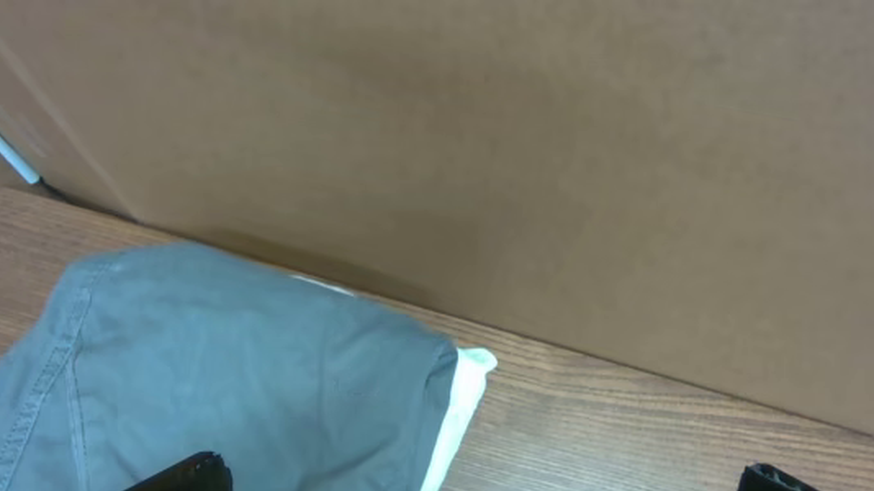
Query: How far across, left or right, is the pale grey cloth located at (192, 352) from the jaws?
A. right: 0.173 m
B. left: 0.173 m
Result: B
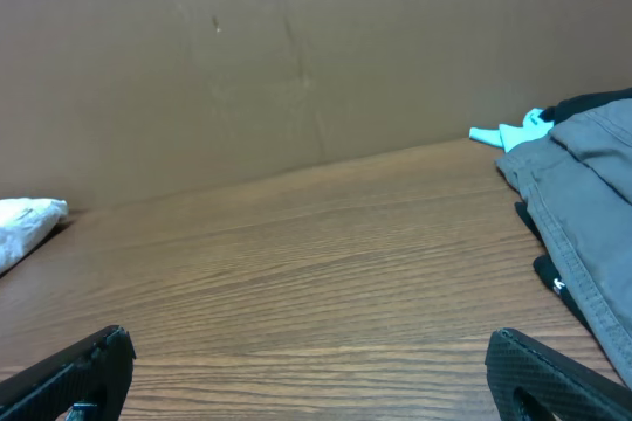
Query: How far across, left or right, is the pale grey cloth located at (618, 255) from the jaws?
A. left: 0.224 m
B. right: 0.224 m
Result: B
